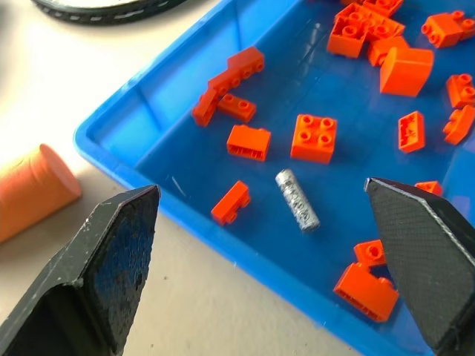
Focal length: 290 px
The range from the camera to the orange plastic toy bricks is 21.6 centimetres.
The real-world width of the orange plastic toy bricks is close to 3.0 centimetres.
